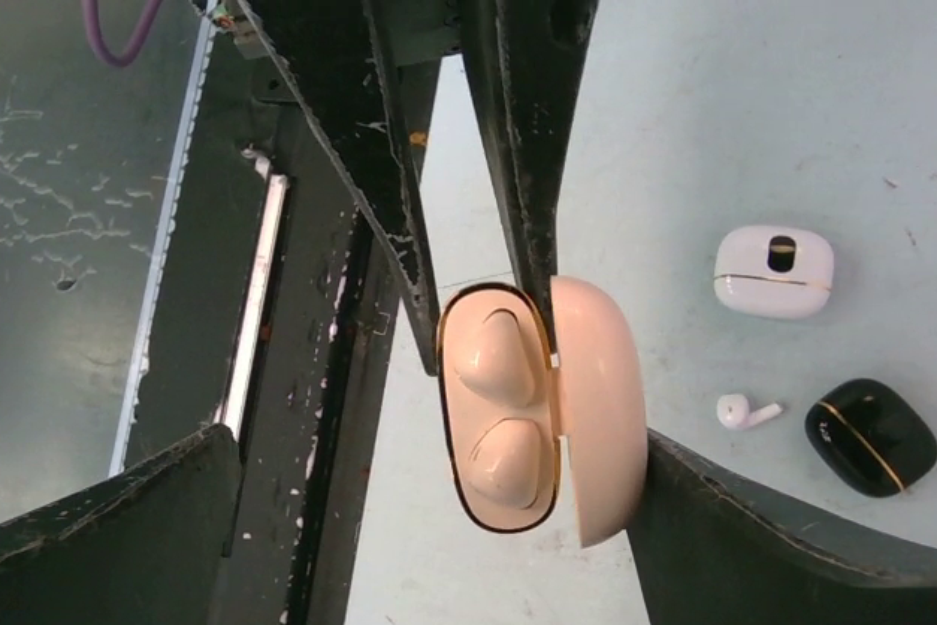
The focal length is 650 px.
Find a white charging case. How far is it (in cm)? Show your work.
Pixel: (774, 260)
Opposite edges: (768, 317), (778, 228)
Apparent span = sqrt((778 - 768)^2 + (317 - 228)^2) = 90 px
Actual span ≈ 4.4 cm
Depth = focal length * actual span / apparent span = 650 * 4.4 / 90 = 31.8 cm
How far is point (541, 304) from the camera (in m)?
0.139
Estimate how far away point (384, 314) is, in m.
0.380
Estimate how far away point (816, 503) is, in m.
0.317
